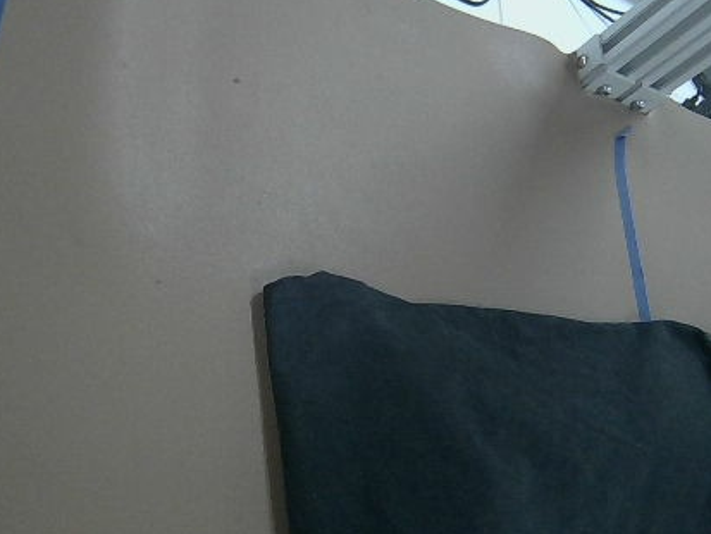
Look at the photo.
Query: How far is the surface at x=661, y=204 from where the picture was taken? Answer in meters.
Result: 0.561 meters.
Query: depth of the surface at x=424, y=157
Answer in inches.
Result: 18.2 inches.
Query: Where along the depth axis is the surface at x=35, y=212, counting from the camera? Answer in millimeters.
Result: 332 millimeters.
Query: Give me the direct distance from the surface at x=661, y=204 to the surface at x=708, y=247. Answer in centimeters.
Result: 4.6 centimeters.
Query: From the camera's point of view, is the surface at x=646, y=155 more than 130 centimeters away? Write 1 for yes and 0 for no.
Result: 0
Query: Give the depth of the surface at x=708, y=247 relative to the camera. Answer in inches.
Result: 22.4 inches.
